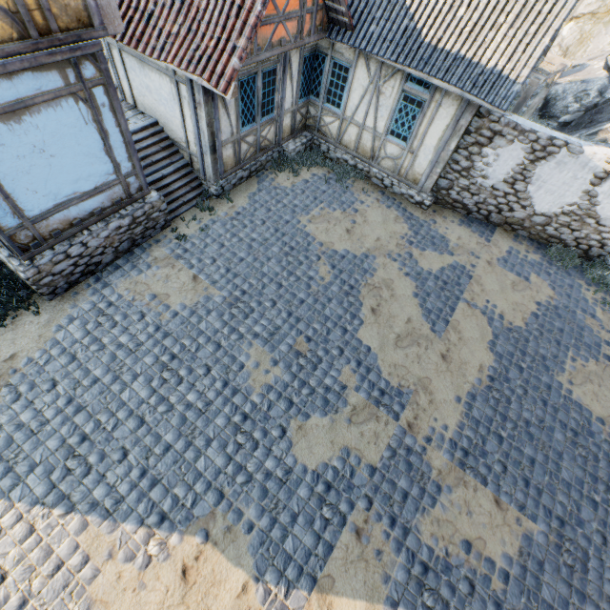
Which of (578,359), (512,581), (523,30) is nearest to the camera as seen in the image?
(512,581)

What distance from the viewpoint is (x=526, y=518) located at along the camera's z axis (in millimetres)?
5773

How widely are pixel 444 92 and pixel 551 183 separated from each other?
4.17 meters

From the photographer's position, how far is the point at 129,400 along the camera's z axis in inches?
231

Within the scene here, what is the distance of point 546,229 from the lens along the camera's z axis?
32.7 feet

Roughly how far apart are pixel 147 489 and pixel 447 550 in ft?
17.4

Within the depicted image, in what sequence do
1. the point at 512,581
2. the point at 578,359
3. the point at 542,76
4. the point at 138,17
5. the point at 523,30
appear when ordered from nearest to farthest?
the point at 512,581 < the point at 138,17 < the point at 523,30 < the point at 578,359 < the point at 542,76

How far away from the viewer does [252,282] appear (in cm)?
776

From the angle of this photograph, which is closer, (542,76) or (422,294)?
(422,294)

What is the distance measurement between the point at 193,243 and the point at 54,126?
351 centimetres

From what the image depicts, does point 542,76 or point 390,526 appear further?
point 542,76

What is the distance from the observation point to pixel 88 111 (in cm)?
549

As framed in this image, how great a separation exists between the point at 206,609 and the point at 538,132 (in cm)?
1243

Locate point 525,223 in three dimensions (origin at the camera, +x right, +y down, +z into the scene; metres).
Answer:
(7.30, -2.70, 10.09)

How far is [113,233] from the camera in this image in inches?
277

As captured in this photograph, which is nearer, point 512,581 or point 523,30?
point 512,581

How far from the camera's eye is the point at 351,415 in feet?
20.8

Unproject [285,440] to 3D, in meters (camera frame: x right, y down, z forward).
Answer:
(-0.38, 2.62, 5.89)

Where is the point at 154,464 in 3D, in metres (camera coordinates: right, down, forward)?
(-2.65, 2.82, 5.38)

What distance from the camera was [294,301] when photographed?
763 cm

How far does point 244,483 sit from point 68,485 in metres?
2.88

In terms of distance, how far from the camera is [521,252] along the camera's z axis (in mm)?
9938

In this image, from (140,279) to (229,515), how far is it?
17.7ft
